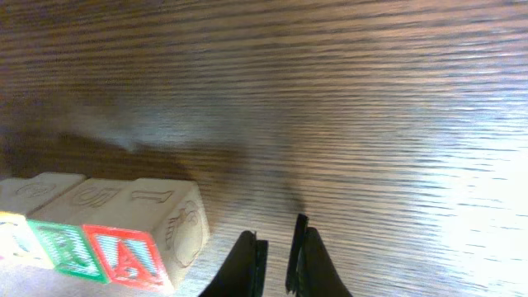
Prompt: After turning the image a quarter turn clockwise, would the block at x=147, y=231 sit below or above the cube at x=55, y=221?
Response: below

Prompt: If the arm must stay on the far side of the block at x=147, y=231 from the cube at x=55, y=221, which side of the block at x=147, y=231 should it be on, right or left?
Response: right

